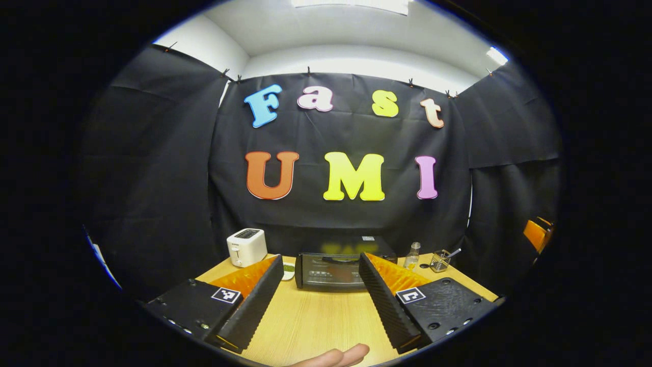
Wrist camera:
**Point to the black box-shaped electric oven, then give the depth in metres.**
334,267, 0.453m

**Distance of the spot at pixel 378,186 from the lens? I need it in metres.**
0.843

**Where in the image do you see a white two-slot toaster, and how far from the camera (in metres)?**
246,246, 0.548m

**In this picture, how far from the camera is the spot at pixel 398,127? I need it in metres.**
0.864

